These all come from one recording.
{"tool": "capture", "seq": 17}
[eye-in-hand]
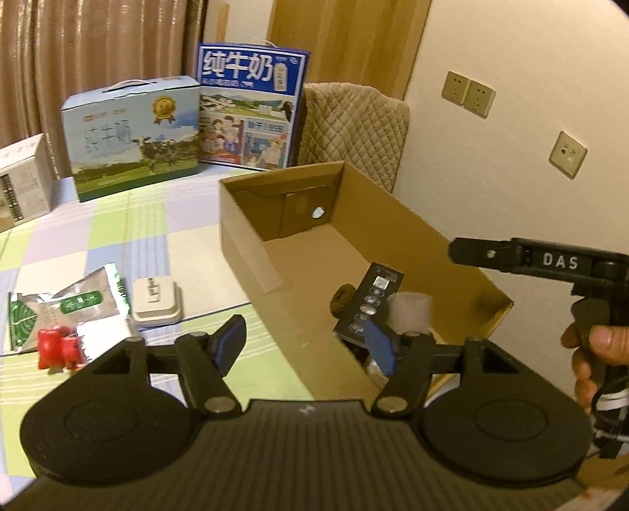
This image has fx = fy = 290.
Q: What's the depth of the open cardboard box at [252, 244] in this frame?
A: 304 mm.
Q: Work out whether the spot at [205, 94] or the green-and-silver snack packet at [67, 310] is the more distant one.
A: The spot at [205, 94].
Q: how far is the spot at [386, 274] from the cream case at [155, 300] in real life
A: 281 mm.
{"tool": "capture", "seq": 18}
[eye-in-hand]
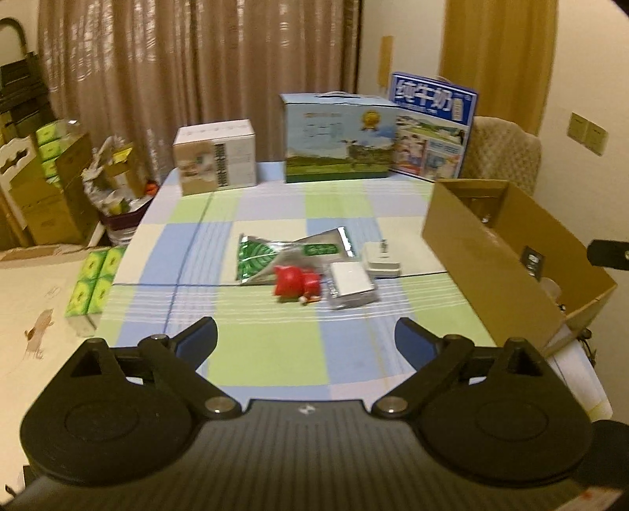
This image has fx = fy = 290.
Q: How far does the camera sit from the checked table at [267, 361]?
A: 348 mm.
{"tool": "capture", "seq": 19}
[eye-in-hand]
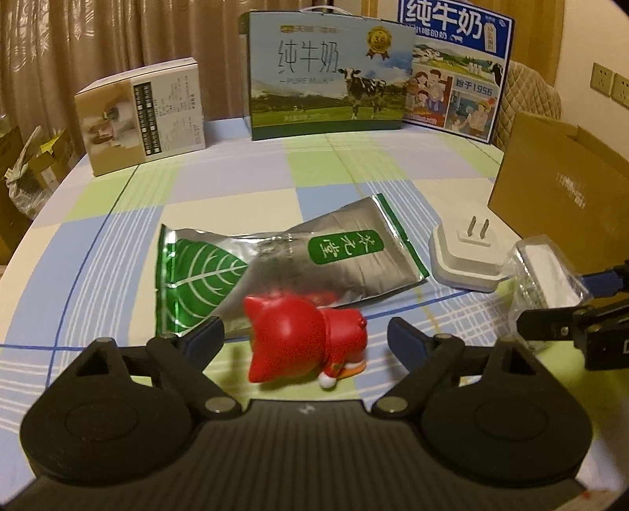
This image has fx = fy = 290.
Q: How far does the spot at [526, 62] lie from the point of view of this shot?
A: 516 mm.
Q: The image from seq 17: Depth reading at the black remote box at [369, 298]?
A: 314 mm.
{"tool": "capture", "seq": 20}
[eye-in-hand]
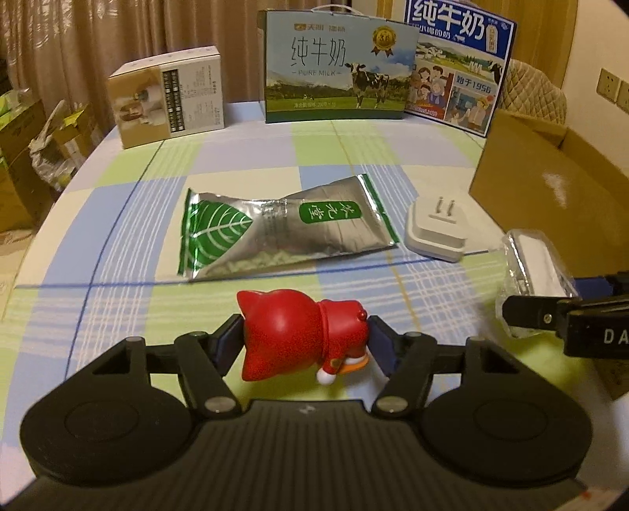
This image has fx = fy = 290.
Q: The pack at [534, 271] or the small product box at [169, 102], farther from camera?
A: The small product box.
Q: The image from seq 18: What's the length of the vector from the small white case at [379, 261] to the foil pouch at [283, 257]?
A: 153 mm.
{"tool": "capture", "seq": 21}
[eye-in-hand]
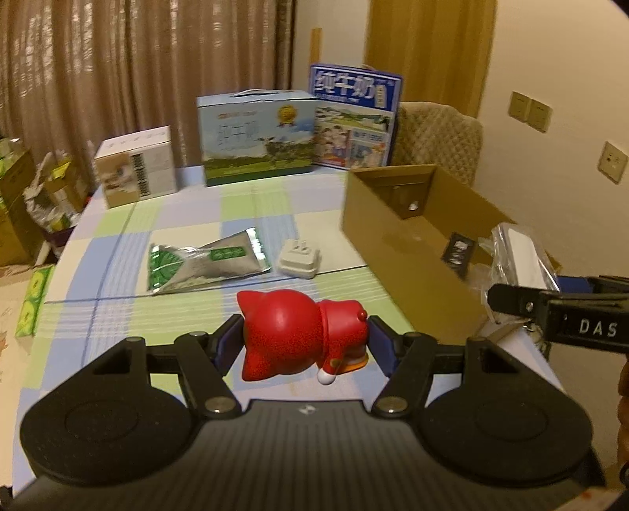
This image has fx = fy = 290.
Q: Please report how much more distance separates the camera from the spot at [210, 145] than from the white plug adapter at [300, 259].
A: 141 mm.
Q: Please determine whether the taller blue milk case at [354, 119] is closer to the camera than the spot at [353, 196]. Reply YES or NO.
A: NO.
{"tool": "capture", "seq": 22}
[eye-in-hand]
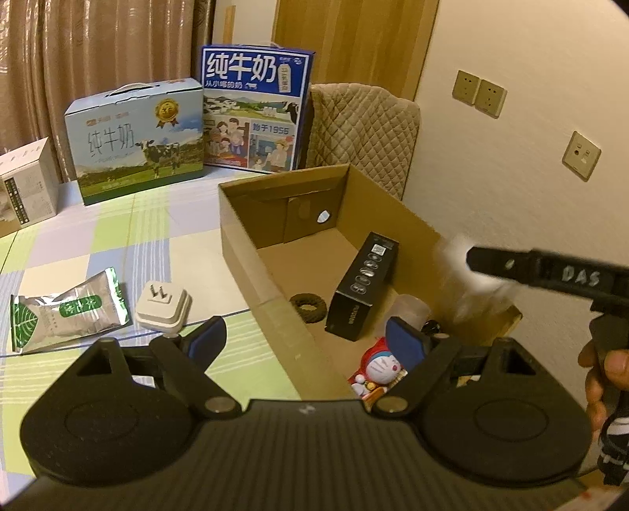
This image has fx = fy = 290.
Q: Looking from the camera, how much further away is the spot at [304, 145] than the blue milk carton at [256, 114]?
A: 150 mm.
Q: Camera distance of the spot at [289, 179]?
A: 398 mm.
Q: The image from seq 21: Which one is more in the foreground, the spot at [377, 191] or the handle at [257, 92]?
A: The spot at [377, 191].
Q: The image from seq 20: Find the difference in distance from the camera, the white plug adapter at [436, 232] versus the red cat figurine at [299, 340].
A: 126 mm.
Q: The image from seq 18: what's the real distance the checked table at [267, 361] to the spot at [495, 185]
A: 539 mm.
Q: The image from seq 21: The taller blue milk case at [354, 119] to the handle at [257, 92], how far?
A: 249 mm.
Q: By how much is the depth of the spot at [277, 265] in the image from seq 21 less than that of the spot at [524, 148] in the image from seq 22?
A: 79 mm.
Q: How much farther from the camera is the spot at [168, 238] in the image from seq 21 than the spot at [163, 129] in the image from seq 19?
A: 171 mm.
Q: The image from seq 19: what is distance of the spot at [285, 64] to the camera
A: 350 mm.
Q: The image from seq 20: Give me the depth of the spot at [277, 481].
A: 39 mm.
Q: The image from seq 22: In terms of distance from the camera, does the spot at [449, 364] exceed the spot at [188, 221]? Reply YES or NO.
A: NO.
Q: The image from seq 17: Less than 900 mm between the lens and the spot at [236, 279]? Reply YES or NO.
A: YES.
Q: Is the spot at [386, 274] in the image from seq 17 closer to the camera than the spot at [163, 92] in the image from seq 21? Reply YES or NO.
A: YES.
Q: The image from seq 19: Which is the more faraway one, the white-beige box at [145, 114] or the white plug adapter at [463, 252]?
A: The white-beige box.
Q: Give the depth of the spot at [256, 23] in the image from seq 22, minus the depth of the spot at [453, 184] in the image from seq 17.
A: -211 mm.
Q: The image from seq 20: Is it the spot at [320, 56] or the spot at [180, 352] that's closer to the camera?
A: The spot at [180, 352].
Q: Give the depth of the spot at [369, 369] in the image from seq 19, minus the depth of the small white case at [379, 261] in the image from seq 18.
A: -290 mm.
